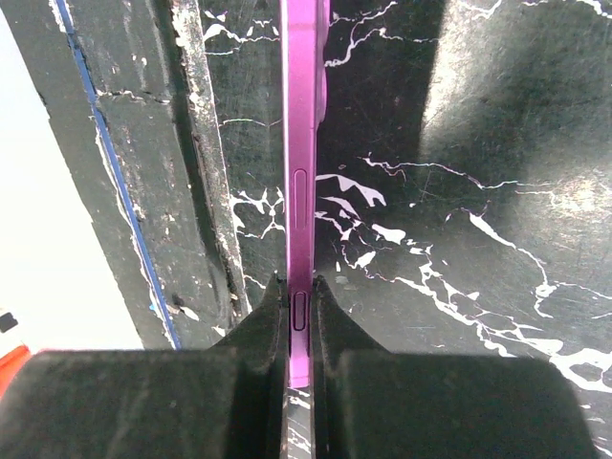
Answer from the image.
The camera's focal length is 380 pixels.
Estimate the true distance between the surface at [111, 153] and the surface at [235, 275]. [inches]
Looks like 4 inches.
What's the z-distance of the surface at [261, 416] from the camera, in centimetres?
Around 5 centimetres.
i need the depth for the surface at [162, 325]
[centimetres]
Roughly 33 centimetres from the viewpoint.
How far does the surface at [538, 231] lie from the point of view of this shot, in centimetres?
The surface at [538, 231] sits about 13 centimetres away.
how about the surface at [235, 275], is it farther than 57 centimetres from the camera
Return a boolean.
false
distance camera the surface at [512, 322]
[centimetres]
About 15 centimetres.
